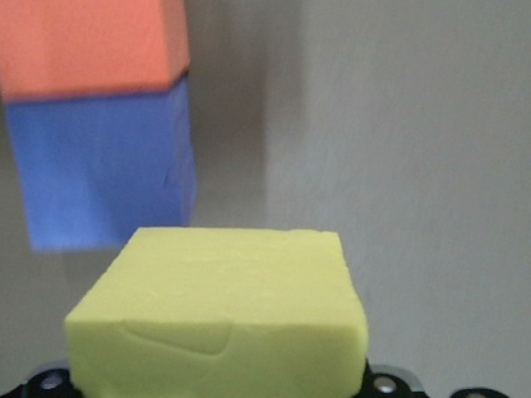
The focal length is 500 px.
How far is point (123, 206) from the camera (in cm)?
18.7
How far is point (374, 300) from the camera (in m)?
0.27
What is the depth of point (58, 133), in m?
0.18
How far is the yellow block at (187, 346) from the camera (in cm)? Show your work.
Actual size ≈ 6.3 cm
Endpoints: (69, 346), (366, 346)
Size in pixels = 366 - 69 = 297 px
Distance from the camera = focal length × actual size / size in pixels = 500 × 6.3 / 297 = 10.6 cm
